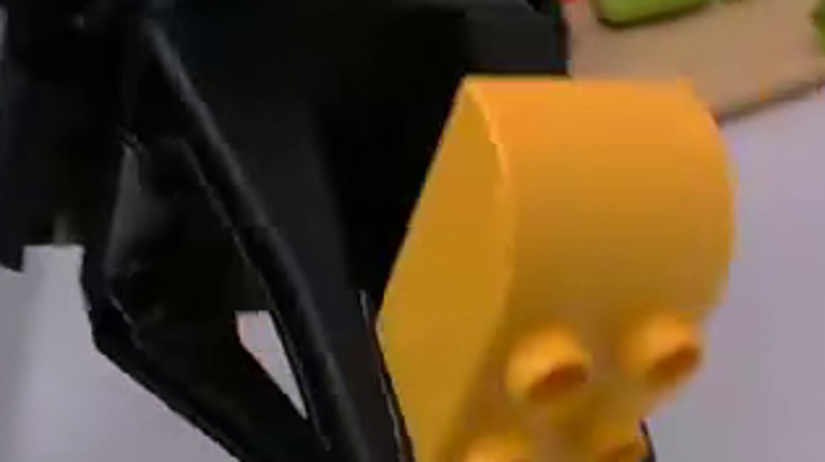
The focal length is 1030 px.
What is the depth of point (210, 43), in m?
0.145
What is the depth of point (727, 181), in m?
0.112
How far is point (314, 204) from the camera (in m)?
0.134
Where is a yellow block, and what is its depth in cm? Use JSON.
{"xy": [565, 254], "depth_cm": 10.3}
